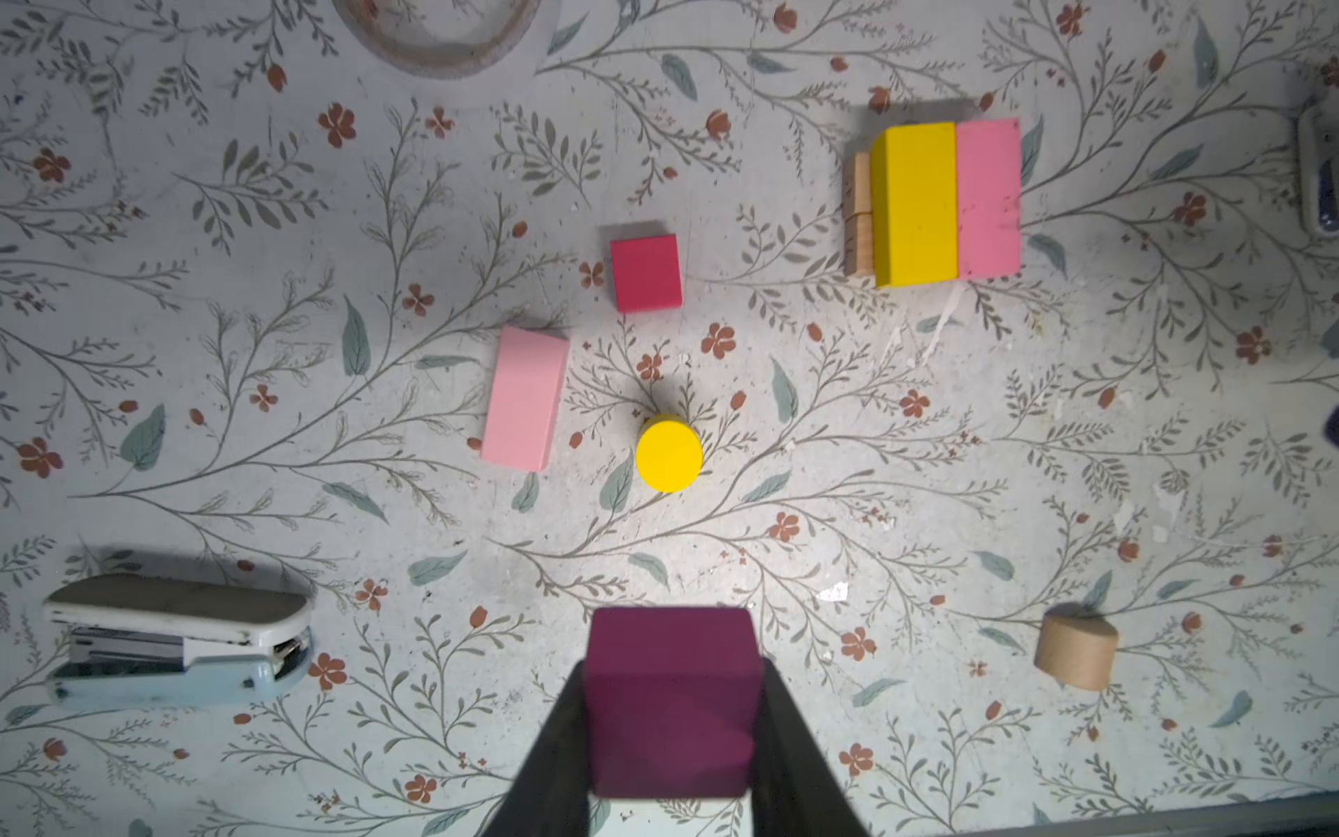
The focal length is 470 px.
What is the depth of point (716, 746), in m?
0.08
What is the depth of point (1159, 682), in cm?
26.4
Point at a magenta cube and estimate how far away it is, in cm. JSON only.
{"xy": [669, 714], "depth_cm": 8.1}
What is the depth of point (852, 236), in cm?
22.2
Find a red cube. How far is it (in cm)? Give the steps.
Pixel: (646, 273)
Edge pixels: (613, 278), (680, 270)
Apparent size = √((680 - 613)² + (278 - 270)²) = 67 px
Physical size ≈ 3.0 cm
Distance = focal length · physical size / apparent size = 470 · 3.0 / 67 = 21.0 cm
